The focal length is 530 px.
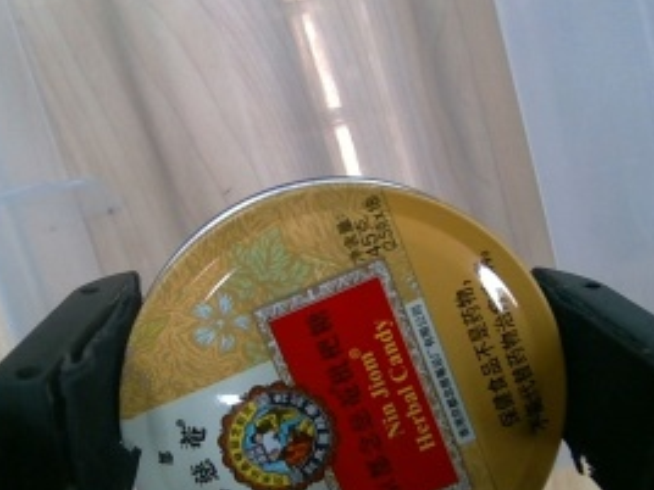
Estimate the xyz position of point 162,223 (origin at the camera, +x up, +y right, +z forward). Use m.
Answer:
(0.008, -0.064, 0.201)

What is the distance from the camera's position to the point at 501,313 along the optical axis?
0.254ft

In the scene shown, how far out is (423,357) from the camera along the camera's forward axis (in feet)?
0.252

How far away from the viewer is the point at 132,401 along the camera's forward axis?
74 millimetres

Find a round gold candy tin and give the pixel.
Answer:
(340,374)

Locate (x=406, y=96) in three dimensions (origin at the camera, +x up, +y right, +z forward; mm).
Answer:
(62, 33, 228)

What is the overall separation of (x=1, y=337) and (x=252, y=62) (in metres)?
0.141

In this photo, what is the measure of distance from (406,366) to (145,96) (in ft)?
0.535

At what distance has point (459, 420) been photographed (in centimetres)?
7.8

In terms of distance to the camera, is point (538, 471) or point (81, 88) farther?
point (81, 88)

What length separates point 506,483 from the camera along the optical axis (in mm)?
79

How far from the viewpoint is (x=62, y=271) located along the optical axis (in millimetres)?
191

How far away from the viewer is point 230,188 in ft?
0.682

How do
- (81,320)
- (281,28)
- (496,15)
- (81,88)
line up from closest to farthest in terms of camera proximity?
(81,320), (81,88), (281,28), (496,15)

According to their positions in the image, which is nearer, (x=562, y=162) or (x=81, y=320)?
(x=81, y=320)

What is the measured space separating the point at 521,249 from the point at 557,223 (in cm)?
2.3

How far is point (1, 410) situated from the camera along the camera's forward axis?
0.059 m

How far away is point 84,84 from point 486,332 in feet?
0.577
